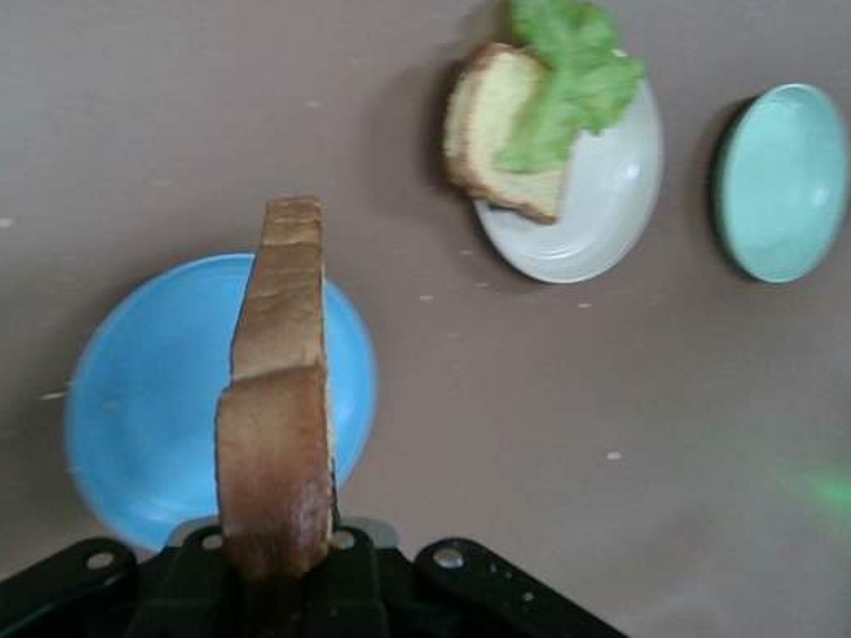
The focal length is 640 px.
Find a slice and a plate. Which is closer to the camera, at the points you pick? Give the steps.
Slice: at (273, 418), depth ≈ 9.9 cm
Plate: at (784, 166), depth ≈ 65.4 cm
Depths: 9.9 < 65.4
Answer: slice
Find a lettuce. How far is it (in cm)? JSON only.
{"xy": [589, 88], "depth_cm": 46.8}
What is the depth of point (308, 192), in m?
0.438
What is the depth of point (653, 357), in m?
0.607
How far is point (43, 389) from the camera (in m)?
0.378
